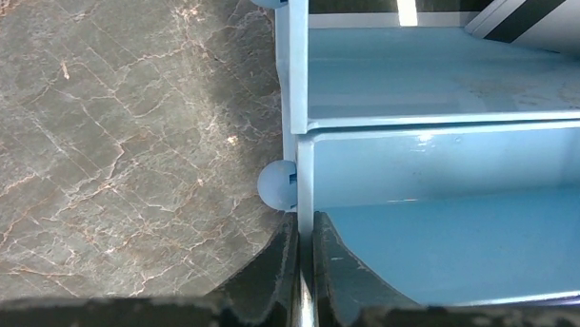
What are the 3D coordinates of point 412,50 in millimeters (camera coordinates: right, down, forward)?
(50, -45, 164)

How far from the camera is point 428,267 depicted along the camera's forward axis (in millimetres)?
168

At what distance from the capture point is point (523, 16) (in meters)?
0.151

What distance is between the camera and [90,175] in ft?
0.631

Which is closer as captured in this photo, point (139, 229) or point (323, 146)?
point (323, 146)

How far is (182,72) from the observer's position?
174 millimetres

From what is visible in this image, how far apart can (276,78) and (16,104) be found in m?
0.108

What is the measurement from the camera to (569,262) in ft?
0.541

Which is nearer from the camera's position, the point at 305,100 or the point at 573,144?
the point at 305,100

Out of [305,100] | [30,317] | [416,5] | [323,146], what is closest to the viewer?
[30,317]

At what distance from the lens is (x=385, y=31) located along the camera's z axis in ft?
0.548

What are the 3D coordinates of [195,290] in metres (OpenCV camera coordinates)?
(-0.052, 0.071, 0.230)

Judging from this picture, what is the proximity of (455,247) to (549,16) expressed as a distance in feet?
0.326

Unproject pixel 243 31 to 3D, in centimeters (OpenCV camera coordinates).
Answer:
(-1.9, -5.3, 16.8)

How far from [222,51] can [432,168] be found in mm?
111

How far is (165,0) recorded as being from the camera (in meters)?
0.160

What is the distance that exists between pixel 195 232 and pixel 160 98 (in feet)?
0.235

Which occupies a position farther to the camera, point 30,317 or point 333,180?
point 333,180

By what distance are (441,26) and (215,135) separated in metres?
0.108

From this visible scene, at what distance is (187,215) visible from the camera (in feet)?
0.678

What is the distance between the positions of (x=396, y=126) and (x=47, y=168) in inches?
6.24

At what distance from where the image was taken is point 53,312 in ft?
0.111

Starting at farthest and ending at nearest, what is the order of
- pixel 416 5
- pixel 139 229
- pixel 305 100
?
pixel 139 229, pixel 416 5, pixel 305 100
